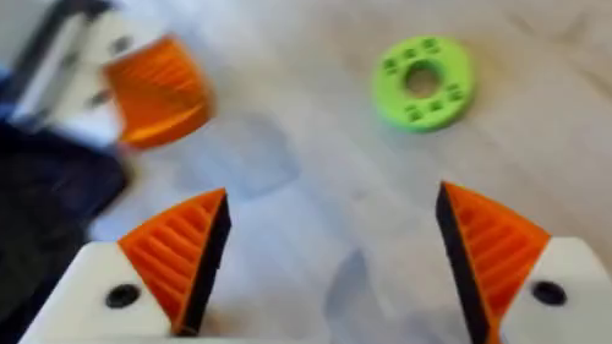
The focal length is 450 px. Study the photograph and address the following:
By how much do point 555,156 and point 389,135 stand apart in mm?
142

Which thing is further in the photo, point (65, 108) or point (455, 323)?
point (455, 323)

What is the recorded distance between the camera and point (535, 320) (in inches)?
5.30

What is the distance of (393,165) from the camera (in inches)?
16.21

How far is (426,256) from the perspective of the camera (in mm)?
387

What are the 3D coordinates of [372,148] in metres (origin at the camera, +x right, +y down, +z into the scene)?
(0.063, -0.022, 0.421)

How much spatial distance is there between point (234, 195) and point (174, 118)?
18.0 cm

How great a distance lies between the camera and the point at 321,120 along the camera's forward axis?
1.450 feet

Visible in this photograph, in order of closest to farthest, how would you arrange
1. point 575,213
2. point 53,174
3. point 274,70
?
point 575,213 < point 274,70 < point 53,174

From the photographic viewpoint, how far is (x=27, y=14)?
295 mm

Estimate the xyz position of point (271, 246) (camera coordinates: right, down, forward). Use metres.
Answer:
(-0.033, 0.072, 0.431)

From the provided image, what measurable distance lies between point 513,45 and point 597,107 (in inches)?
3.52

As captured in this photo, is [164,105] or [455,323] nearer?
[164,105]

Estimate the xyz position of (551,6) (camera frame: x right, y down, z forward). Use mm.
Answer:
(223, -150, 399)

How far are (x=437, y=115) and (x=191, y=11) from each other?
0.31 metres

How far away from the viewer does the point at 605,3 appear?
1.265 ft

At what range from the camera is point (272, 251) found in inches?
16.91

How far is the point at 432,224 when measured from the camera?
0.39m

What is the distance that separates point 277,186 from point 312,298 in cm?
11.2

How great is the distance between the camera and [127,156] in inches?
19.72

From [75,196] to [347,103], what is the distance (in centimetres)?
31.3

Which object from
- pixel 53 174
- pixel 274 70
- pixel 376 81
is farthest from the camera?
pixel 53 174

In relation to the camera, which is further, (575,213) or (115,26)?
(575,213)
